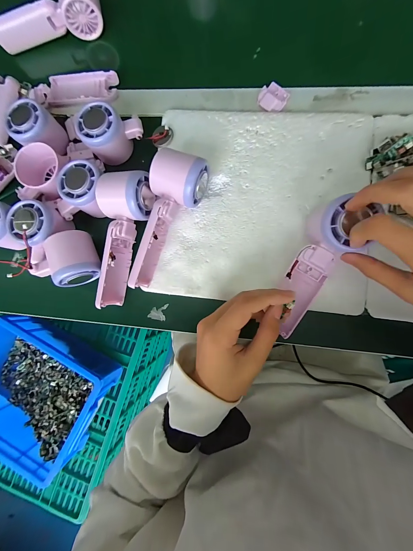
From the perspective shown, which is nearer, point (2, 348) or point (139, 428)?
point (139, 428)

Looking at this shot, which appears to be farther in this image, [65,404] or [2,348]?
[2,348]

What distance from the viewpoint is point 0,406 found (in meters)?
0.613

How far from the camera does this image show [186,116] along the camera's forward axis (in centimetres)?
31.4

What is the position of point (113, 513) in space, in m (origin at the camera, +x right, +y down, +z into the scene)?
(-0.098, 0.250, 0.249)

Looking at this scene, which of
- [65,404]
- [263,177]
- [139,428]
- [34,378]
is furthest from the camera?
[34,378]

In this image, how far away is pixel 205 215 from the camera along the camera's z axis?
0.299 metres

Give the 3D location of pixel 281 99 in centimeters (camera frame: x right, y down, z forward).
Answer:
(10.0, -23.3, 30.6)

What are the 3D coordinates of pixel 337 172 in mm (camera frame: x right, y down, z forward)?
(161, -127, 286)

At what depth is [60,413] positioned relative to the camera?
55.2cm

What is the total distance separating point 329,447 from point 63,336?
0.644 m

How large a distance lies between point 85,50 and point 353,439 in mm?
653

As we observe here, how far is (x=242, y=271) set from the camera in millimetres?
286

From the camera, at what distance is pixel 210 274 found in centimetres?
29.2

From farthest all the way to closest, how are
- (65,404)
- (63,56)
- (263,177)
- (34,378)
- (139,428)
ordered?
1. (34,378)
2. (65,404)
3. (63,56)
4. (263,177)
5. (139,428)

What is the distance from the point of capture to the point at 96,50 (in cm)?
37.0

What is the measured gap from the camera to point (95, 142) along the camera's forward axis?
11.13 inches

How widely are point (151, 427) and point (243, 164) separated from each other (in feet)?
1.100

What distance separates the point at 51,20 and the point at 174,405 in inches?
21.61

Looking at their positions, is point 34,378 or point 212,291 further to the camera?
point 34,378

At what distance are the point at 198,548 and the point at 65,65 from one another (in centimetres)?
65.0

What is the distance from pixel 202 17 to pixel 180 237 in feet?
1.332

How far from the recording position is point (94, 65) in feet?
1.282
